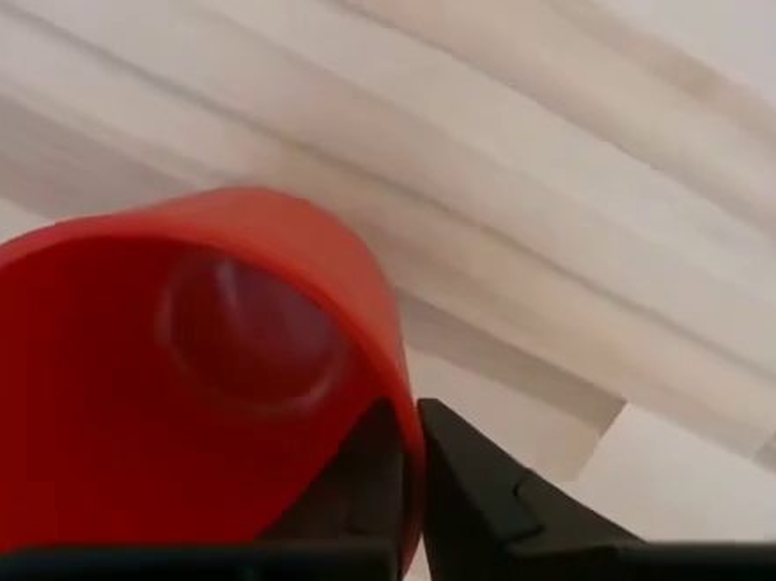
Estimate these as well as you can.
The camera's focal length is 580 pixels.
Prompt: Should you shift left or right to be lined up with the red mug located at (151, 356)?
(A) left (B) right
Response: (A) left

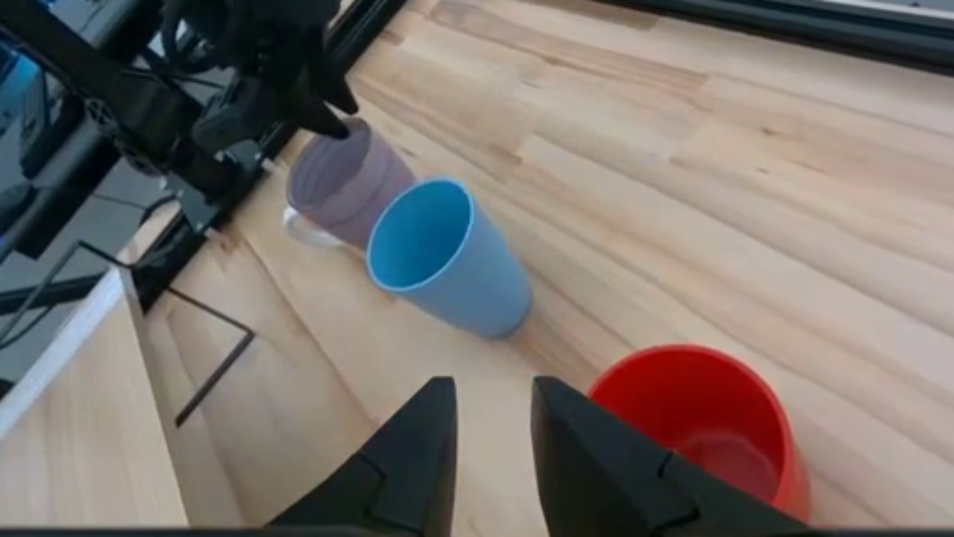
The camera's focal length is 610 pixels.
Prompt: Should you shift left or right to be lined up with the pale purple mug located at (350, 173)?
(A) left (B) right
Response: (A) left

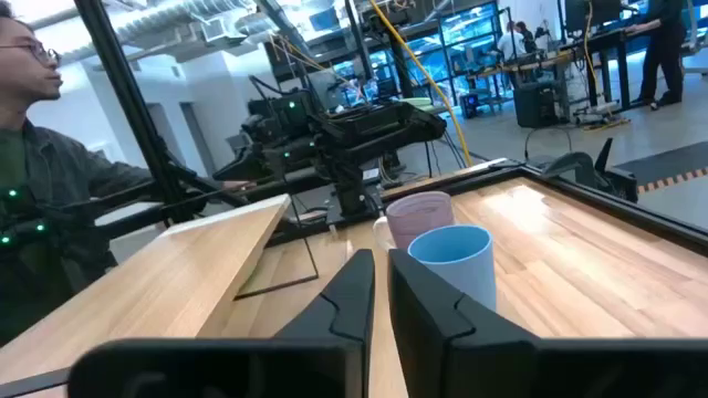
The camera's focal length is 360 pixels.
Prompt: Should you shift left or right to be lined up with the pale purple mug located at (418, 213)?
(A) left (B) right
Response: (B) right

